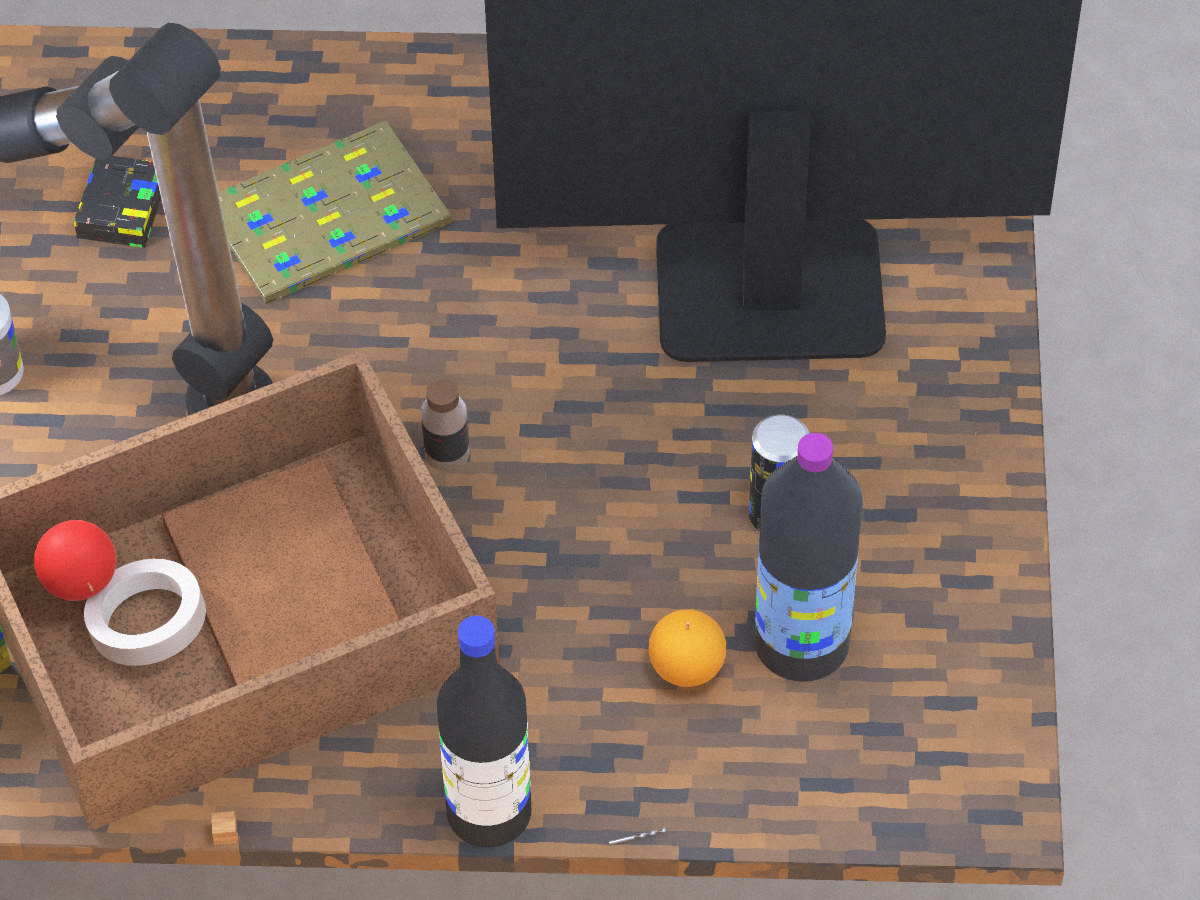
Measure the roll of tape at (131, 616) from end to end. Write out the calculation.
Physical span ≈ 10.7 cm
Edges: (89, 633), (200, 591)
Span in pixels = √((200 − 89)² + (633 − 591)²) = 119 px
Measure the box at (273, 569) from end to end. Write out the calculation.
Physical span ≈ 15.6 cm
Edges: (204, 600), (357, 533)
Span in pixels = √((357 − 204)² + (600 − 533)²) = 167 px
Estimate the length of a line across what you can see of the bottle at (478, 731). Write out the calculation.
Physical span ≈ 7.5 cm
Edges: (439, 734), (527, 728)
Span in pixels = √((527 − 439)² + (734 − 728)²) = 88 px
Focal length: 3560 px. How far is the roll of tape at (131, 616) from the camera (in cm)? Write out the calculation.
Depth = focal length × physical span / span in pixels = 3560 × 10.7 / 119 = 320.1 cm
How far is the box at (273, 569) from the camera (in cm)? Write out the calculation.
Depth = focal length × physical span / span in pixels = 3560 × 15.6 / 167 = 332.6 cm
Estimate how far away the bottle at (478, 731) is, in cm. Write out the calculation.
Depth = focal length × physical span / span in pixels = 3560 × 7.5 / 88 = 303.4 cm
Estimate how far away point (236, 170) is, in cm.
360.7
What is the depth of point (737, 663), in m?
3.268
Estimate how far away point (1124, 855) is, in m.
4.210
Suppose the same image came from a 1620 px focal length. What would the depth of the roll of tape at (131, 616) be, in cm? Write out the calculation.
Depth = focal length × physical span / span in pixels = 1620 × 10.7 / 119 = 145.7 cm
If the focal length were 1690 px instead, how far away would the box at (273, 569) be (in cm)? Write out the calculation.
Depth = focal length × physical span / span in pixels = 1690 × 15.6 / 167 = 157.9 cm
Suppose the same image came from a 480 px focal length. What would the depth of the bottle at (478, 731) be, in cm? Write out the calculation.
Depth = focal length × physical span / span in pixels = 480 × 7.5 / 88 = 40.9 cm
